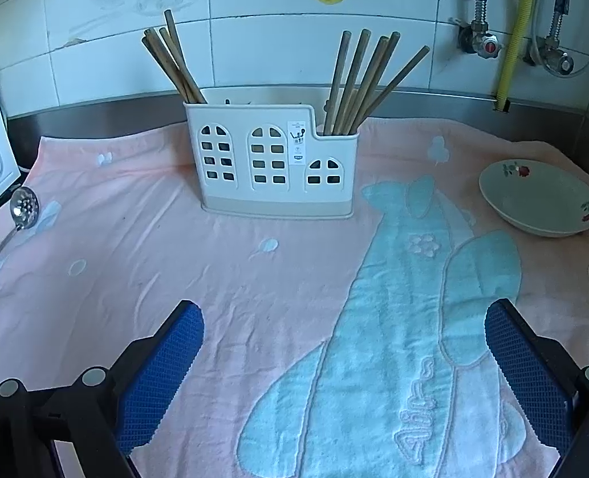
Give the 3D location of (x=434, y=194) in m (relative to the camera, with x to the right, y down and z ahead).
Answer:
(0.192, -0.060, 0.454)

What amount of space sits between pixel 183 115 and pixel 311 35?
0.227m

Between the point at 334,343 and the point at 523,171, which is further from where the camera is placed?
the point at 523,171

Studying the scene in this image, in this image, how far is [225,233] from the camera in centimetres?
40.6

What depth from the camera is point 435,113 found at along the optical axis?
466 millimetres

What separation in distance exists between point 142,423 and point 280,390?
20.1 centimetres

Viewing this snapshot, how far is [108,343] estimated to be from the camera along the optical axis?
11.35 inches

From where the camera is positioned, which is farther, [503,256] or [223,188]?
[223,188]

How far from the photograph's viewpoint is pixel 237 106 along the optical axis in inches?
13.34

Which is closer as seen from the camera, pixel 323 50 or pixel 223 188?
pixel 223 188

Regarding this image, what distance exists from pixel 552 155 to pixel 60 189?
80.7 centimetres

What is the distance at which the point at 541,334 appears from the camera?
26.2cm

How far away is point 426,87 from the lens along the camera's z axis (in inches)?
18.45

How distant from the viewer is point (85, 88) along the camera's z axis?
0.501 metres

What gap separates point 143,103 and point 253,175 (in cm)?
26.1

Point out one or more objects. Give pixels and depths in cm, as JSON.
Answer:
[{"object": "pink towel", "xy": [240, 285], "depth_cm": 34.3}]

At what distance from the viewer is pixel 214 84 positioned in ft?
1.621

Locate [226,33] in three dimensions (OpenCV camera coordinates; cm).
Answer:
(-10.9, -29.3, 44.1)
